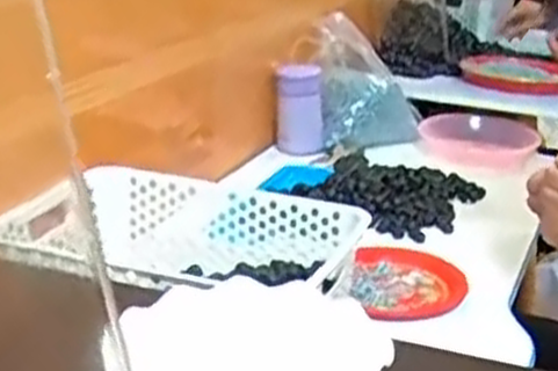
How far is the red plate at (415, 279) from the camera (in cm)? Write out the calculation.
Edge pixels: (349, 282), (468, 287)
Real size ≈ 13.4 cm
Size in the image = √((468 - 349)² + (287 - 282)²) = 119 px
Focal length ≈ 930 px
Depth = focal length × real size / size in the image = 930 × 13.4 / 119 = 104.7 cm
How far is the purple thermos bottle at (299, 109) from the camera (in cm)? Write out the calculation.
Edge pixels: (298, 64), (300, 155)
Real size ≈ 13.9 cm
Size in the image = √((300 - 298)² + (155 - 64)²) = 91 px
Depth = focal length × real size / size in the image = 930 × 13.9 / 91 = 142.1 cm
